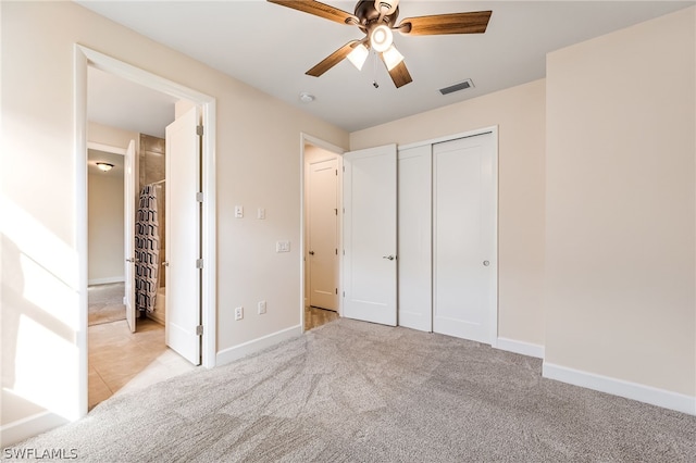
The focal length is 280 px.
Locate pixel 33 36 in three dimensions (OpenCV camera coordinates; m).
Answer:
(-1.89, -1.17, 1.70)

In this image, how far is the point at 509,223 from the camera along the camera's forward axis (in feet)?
9.64

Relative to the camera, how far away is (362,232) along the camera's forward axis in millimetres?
3990

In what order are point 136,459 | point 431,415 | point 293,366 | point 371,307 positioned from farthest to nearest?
point 371,307 > point 293,366 > point 431,415 > point 136,459

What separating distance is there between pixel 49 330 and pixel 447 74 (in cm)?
363

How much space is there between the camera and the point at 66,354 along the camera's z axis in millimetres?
1822

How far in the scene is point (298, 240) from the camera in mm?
3414

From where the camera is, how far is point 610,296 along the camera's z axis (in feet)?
7.08

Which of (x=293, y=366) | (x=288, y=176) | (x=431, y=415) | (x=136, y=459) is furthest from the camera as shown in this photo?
(x=288, y=176)

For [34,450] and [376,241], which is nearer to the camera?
[34,450]

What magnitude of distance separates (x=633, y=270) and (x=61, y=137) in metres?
4.02

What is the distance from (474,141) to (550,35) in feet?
3.76

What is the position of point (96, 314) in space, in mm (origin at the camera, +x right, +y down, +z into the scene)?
(-3688, 1219, 4160)

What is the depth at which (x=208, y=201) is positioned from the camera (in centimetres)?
254

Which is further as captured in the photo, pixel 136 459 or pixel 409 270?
pixel 409 270

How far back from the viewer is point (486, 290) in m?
3.10

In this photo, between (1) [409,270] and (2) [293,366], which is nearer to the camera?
(2) [293,366]

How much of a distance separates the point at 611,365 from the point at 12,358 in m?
4.00

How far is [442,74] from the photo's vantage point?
8.86ft

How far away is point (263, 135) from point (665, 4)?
3253 mm

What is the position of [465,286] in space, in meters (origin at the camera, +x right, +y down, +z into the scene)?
(1.35, 0.63, 3.26)

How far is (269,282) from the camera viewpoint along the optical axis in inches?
121

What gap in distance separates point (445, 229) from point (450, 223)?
10 centimetres
